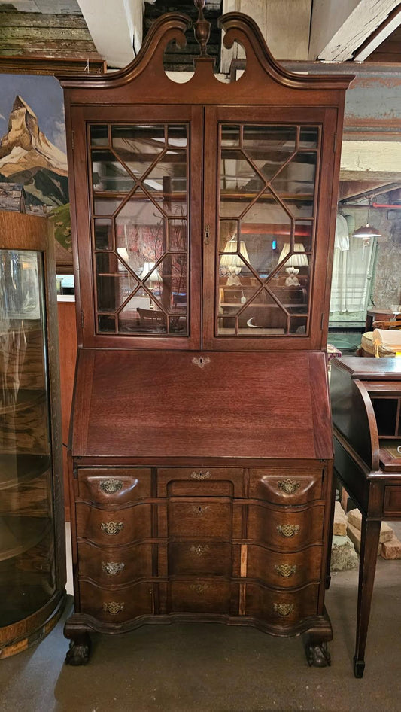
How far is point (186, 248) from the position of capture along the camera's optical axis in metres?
1.64

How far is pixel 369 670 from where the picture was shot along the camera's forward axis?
5.65ft

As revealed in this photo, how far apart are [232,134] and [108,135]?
1.50 feet

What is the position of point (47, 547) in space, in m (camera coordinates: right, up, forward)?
(-0.70, -0.88, 1.96)

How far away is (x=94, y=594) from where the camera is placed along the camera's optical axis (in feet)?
5.56

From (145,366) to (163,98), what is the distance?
987 mm

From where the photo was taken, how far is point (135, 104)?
1.54 m

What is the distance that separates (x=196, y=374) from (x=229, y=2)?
1704 millimetres

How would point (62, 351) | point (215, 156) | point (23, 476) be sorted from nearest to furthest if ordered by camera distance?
point (215, 156), point (23, 476), point (62, 351)

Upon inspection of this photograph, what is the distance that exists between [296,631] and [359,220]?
826 centimetres

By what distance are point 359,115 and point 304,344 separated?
1317mm

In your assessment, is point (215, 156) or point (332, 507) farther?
point (332, 507)

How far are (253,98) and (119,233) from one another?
684 millimetres

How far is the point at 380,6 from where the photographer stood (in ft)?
4.88

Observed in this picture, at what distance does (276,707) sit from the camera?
1.57 meters

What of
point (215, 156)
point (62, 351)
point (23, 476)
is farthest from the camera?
point (62, 351)

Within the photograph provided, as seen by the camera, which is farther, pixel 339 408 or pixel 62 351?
pixel 62 351

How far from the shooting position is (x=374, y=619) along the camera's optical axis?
1.98m

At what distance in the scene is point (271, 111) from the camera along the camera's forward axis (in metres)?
1.55

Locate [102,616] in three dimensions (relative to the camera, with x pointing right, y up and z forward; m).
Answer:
(-0.39, -1.04, 1.70)

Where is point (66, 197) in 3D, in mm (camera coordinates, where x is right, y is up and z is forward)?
(-769, 910, 2453)

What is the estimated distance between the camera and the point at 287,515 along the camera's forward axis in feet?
5.28
